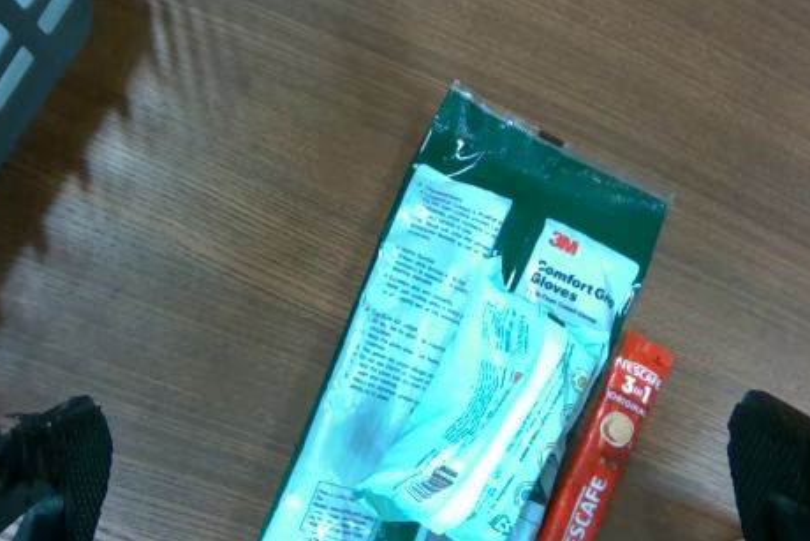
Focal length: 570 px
Tell me the distance between the camera and the red Nescafe stick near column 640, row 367. Report lengths in cm. No need to be exact. Leave out the unit.
30
need to line the fingers up with the red Nescafe stick, which way, left or right?
right
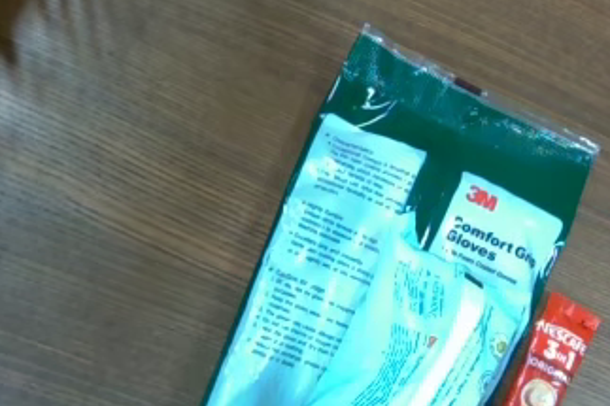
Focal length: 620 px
Tell me the distance between the camera and the red Nescafe stick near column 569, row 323. Report lengths in cm. No need to be exact. Leave out the unit.
30
need to line the fingers up with the red Nescafe stick, which way, left or right?
right
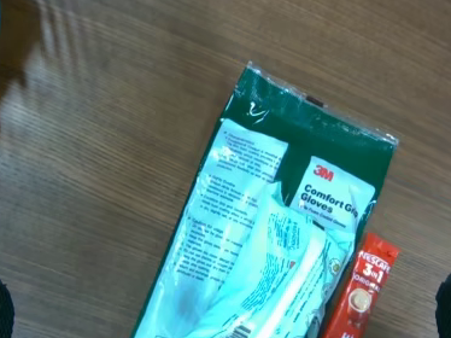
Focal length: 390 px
Tell me the distance between the camera and the red Nescafe stick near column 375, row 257. Report lengths in cm. No need to be exact. Leave out the unit.
30
need to line the fingers up with the red Nescafe stick, which way, left or right?
right
